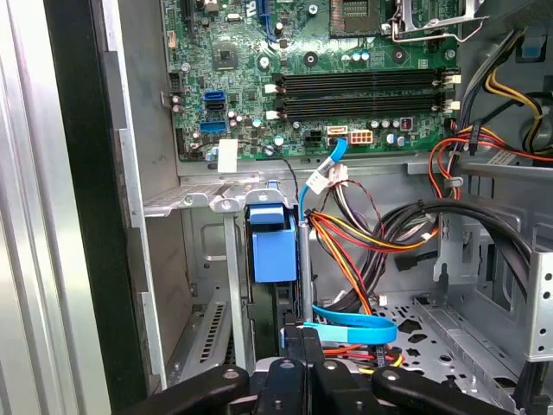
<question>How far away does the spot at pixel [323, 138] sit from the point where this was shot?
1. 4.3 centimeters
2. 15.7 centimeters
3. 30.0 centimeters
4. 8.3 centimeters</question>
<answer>3</answer>
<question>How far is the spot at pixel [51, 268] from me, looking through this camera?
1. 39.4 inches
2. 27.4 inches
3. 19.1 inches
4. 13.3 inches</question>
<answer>4</answer>
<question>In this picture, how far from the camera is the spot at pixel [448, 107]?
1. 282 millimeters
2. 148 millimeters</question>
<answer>1</answer>
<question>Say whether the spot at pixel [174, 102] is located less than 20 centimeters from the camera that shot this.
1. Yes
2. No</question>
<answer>2</answer>
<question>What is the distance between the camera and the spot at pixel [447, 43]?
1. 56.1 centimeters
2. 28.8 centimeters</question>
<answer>2</answer>
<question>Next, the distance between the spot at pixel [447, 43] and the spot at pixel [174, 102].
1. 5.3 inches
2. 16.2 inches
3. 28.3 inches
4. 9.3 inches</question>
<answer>4</answer>
